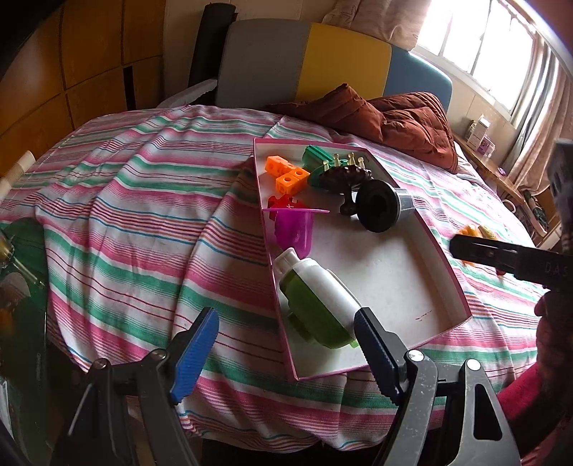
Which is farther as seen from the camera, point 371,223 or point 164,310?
point 371,223

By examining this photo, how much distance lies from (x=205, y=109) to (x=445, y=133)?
0.65 metres

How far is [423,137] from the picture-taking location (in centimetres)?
39.7

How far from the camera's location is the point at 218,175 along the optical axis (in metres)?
0.27

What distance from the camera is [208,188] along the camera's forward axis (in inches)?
9.68

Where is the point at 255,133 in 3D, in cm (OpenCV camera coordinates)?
(-5.1, -20.6, 34.6)

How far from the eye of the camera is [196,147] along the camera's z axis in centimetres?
30.5

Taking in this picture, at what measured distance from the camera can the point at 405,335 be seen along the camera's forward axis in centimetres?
16.4

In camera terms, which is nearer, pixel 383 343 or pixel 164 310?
pixel 383 343

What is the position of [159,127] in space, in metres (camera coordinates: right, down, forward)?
(-0.259, -0.255, 0.349)

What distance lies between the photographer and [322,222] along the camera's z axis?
9.05 inches

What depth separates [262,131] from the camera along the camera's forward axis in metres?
0.36

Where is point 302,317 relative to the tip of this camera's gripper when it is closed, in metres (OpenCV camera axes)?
(0.011, 0.007, 0.003)

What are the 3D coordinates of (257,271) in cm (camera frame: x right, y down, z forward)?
(-2.3, 1.7, 18.7)

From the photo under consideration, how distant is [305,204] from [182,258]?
14.3 centimetres

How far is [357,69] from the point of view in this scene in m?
0.65

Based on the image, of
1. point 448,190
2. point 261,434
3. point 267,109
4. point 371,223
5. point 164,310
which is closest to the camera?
point 261,434

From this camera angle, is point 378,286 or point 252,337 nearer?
point 252,337

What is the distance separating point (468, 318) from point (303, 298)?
16.7 cm

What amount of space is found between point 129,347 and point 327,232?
0.21m

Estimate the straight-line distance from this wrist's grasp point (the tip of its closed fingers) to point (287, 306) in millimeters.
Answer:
32

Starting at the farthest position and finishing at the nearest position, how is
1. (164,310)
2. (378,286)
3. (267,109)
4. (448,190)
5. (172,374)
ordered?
(267,109) > (448,190) > (378,286) > (164,310) > (172,374)

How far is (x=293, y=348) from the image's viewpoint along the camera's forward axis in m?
0.15

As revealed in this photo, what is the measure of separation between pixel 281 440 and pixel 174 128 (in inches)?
19.02

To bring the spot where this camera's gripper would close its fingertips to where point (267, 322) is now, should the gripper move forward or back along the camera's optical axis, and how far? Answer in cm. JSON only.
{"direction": "forward", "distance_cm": 3.0}

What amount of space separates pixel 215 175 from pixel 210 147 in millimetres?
82

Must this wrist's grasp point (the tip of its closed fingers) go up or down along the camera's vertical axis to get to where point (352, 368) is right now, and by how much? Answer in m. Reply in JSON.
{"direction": "down", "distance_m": 0.039}
